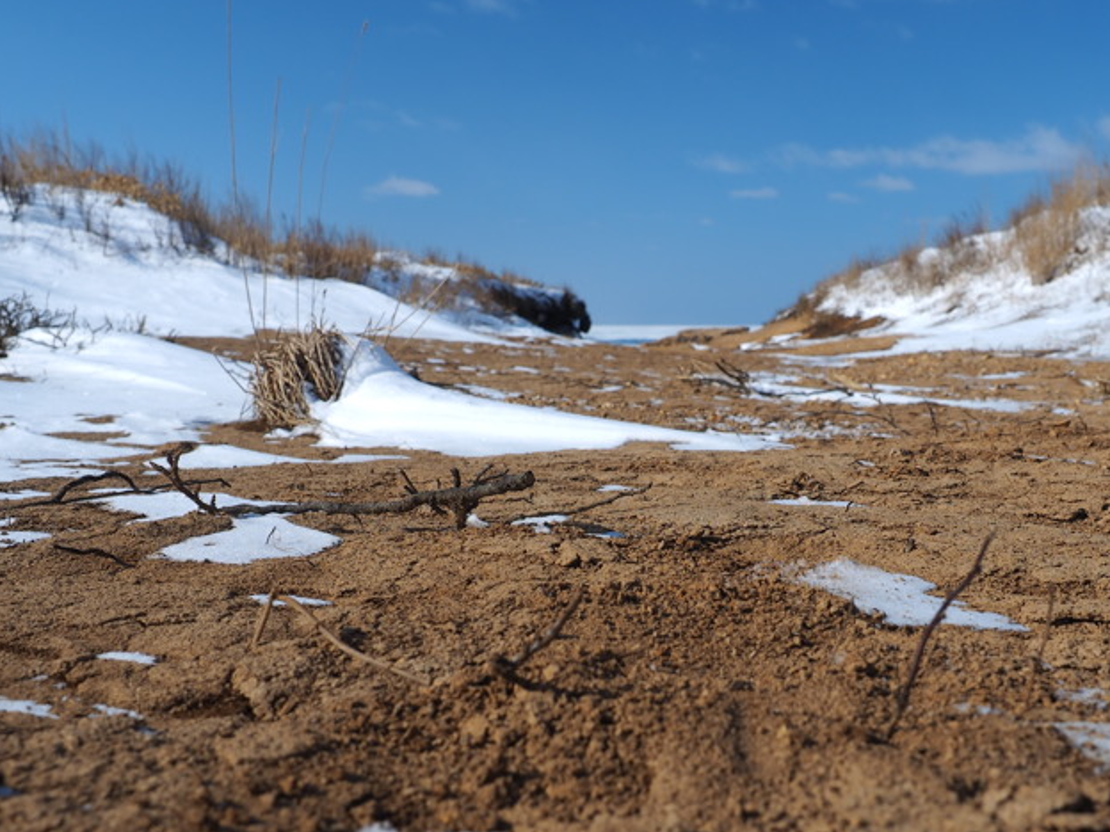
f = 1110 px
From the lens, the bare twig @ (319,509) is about 152.6 cm away.
